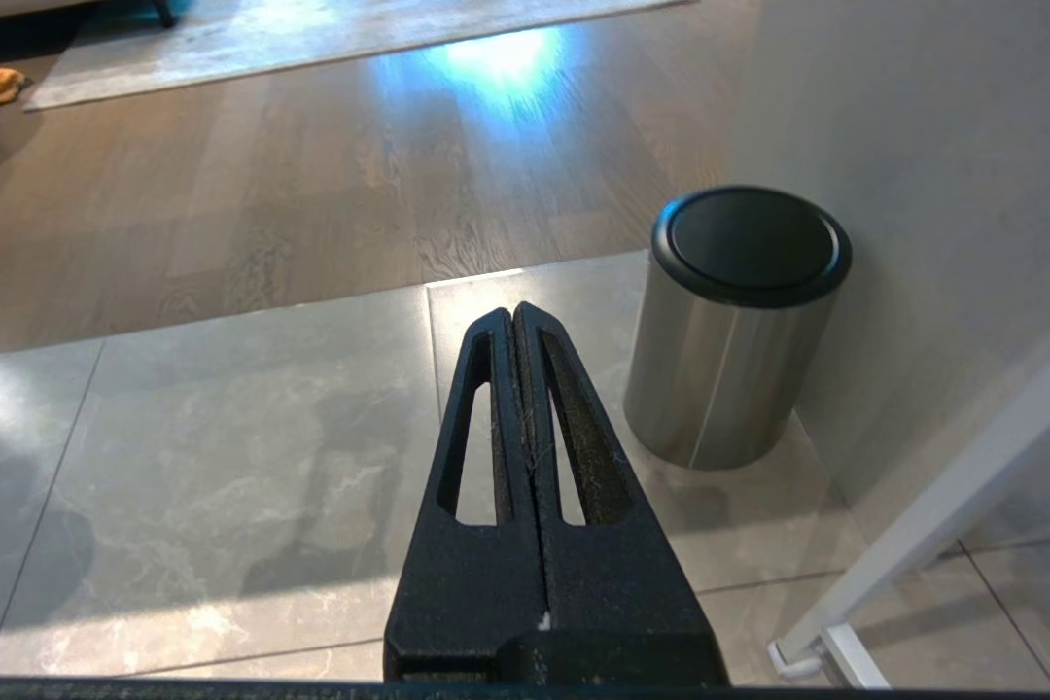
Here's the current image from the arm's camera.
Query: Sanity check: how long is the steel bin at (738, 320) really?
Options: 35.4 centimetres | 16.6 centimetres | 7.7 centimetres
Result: 35.4 centimetres
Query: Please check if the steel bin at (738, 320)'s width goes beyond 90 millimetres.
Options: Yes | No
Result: Yes
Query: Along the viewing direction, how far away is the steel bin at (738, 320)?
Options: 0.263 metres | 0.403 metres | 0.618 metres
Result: 0.618 metres
